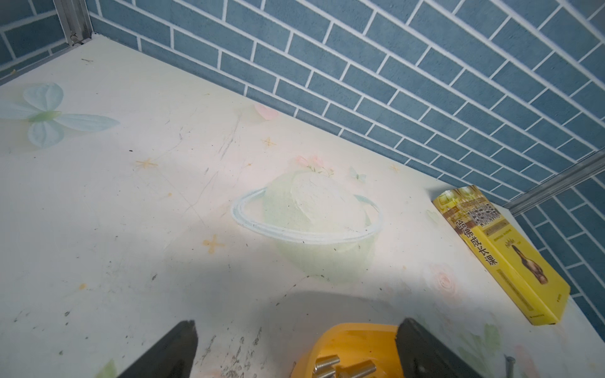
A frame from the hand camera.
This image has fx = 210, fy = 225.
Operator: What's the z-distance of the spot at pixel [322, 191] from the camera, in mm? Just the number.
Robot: 371
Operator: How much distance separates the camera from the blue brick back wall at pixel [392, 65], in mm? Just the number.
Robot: 429
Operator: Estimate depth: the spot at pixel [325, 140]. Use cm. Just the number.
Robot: 47.4
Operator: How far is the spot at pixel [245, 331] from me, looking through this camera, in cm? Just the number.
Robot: 21.0
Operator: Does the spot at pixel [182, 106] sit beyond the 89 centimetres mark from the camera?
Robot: No.
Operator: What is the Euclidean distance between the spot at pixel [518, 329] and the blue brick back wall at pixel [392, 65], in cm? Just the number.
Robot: 51.3
